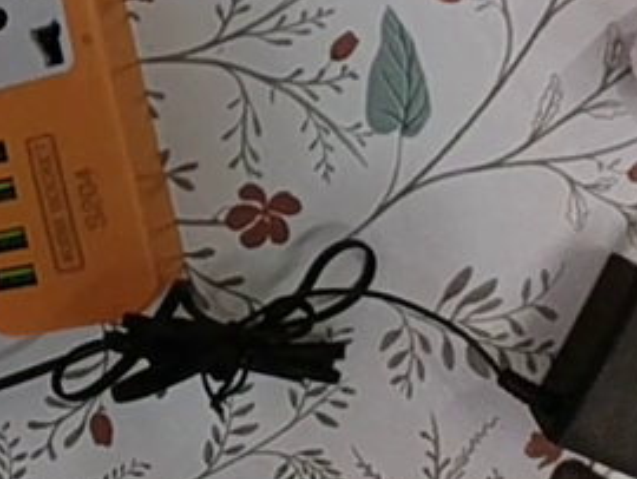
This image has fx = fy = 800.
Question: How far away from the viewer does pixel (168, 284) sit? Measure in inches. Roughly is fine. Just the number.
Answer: 8

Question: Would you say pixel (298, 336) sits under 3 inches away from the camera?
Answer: nope

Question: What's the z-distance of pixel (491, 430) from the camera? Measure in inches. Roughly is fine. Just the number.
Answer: 9

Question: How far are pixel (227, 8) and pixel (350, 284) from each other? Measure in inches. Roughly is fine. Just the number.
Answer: 3

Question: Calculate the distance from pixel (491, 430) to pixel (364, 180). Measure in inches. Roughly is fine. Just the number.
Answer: 3

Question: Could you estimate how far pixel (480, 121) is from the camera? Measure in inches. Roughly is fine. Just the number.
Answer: 8

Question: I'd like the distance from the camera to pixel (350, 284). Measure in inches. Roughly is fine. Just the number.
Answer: 9

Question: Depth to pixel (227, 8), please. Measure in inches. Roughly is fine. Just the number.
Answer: 8

